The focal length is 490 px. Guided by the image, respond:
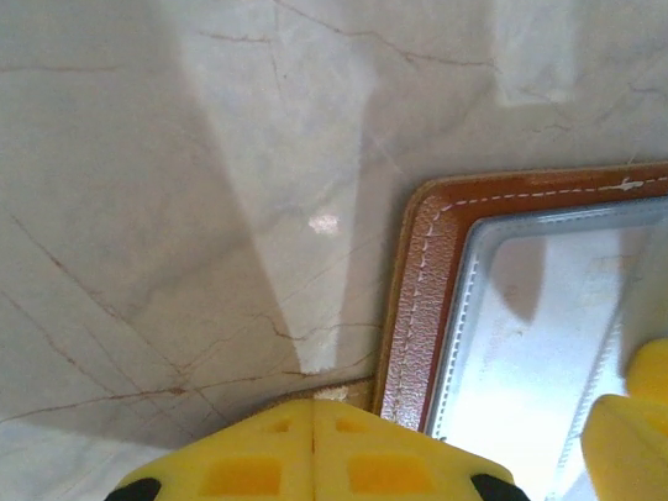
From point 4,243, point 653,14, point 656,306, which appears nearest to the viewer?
point 4,243

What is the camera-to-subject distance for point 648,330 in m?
0.112

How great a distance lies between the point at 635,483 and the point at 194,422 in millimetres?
75

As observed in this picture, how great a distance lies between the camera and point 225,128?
6.2 cm

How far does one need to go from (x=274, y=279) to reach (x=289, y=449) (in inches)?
1.00

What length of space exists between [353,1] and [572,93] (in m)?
0.043

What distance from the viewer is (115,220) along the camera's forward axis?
0.205 feet

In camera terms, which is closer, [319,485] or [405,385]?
[319,485]

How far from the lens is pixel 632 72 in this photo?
8.5 cm

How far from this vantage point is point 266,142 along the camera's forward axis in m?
0.066

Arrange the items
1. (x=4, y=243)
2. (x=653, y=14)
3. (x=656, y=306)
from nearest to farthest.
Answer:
1. (x=4, y=243)
2. (x=653, y=14)
3. (x=656, y=306)

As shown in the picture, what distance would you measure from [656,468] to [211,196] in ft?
0.262

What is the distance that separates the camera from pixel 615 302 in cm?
10.4

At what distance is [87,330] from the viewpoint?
68 millimetres

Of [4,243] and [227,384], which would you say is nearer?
[4,243]

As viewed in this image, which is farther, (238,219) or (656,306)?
(656,306)

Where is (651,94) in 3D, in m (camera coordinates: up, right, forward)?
(0.028, 0.057, 0.089)

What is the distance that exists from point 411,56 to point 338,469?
58mm

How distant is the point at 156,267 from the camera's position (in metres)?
0.068

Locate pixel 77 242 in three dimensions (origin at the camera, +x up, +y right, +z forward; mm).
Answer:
(1, -34, 62)

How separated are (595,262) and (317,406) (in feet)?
0.195

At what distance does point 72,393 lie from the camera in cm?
7.2

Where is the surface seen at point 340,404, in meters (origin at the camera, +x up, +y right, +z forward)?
(-0.027, 0.001, 0.087)
